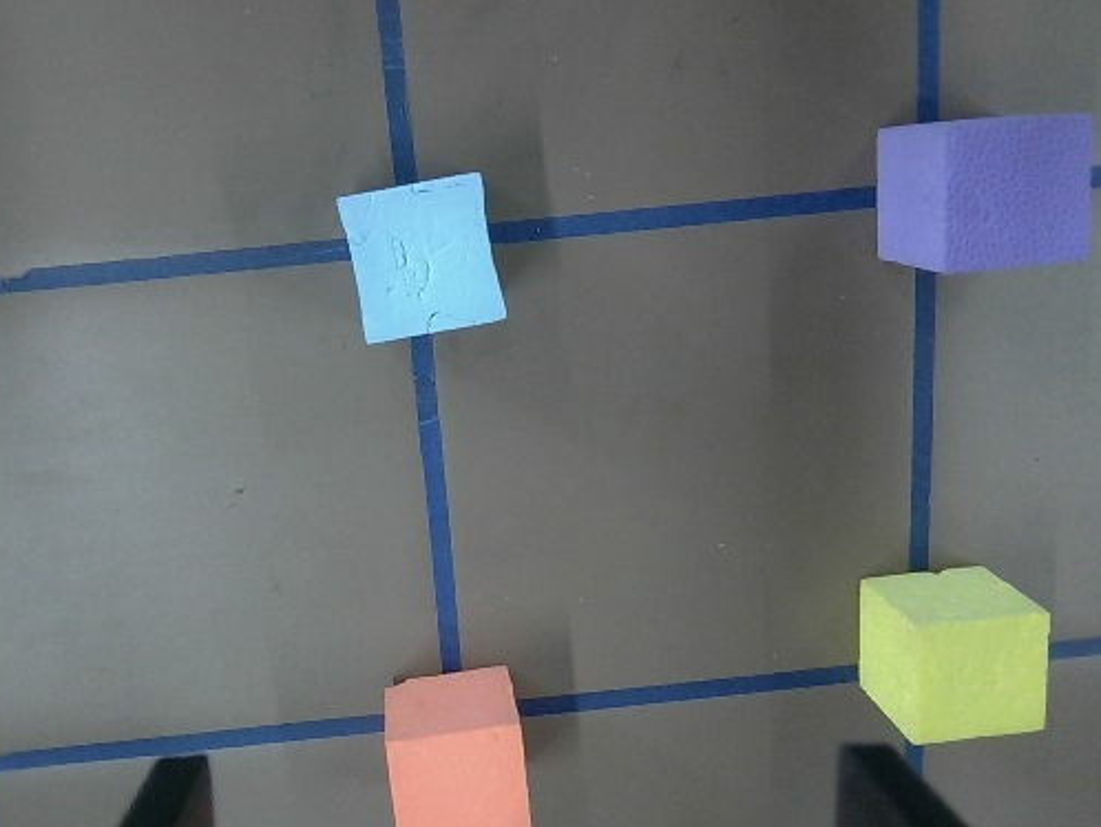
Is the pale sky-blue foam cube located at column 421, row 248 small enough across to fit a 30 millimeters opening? No.
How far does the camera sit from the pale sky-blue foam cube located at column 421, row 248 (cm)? Approx. 41.0 centimeters.
